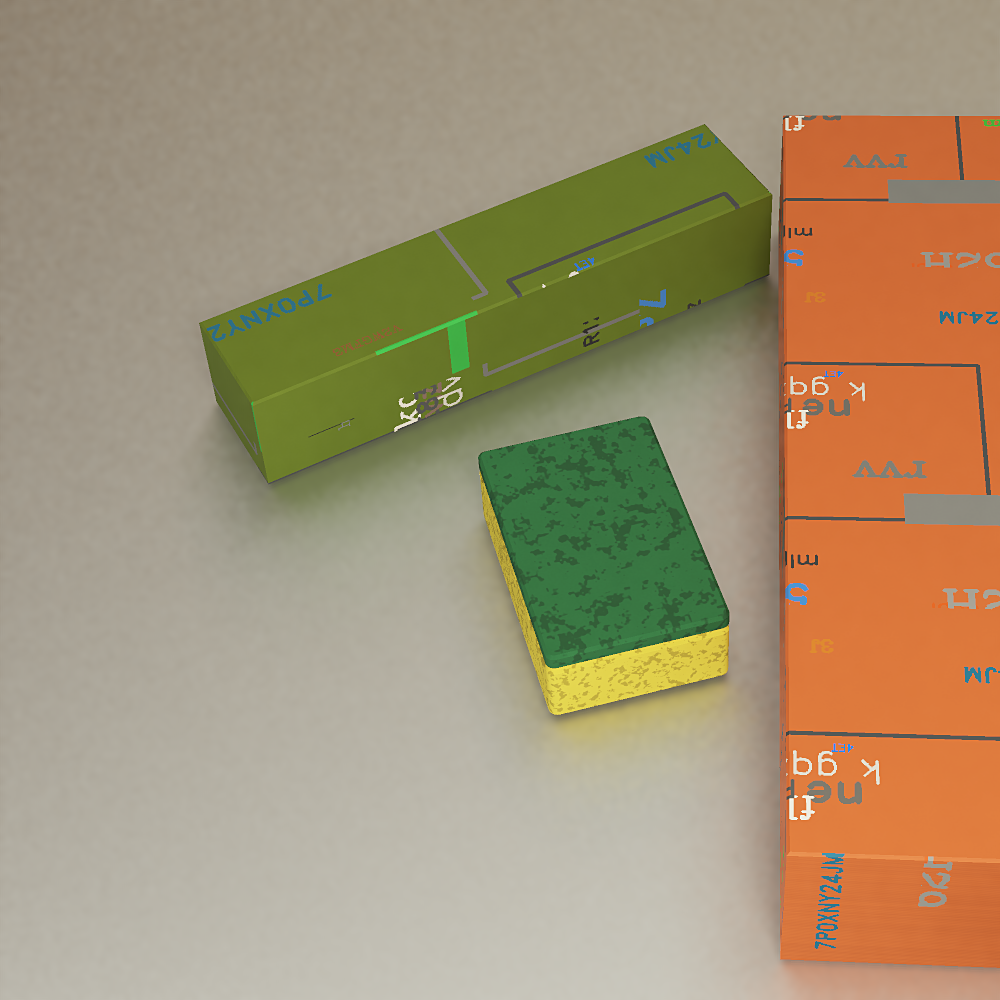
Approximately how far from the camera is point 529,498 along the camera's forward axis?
708mm

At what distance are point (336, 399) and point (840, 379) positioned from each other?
0.166 m

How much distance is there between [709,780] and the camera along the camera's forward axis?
67.0 centimetres

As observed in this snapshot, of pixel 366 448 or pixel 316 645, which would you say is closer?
pixel 316 645

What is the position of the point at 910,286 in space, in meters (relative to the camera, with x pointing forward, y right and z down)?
(0.727, 0.132, -0.069)

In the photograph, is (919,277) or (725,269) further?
(725,269)

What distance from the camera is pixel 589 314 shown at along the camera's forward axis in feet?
2.557

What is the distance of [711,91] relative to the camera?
0.885 m

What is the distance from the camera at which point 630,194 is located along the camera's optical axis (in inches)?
30.98

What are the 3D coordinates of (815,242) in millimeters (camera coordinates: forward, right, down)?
(743, 104, -85)

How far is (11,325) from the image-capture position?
32.27 inches

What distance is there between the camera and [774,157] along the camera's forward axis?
85.6 centimetres

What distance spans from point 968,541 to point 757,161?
24.8 cm

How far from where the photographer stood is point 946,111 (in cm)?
86.8

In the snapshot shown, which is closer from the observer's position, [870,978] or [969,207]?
[870,978]

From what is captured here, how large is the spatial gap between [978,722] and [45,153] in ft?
1.491

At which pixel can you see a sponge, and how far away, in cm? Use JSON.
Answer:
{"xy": [603, 565], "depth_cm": 68.8}

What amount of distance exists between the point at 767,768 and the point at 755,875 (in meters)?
0.037
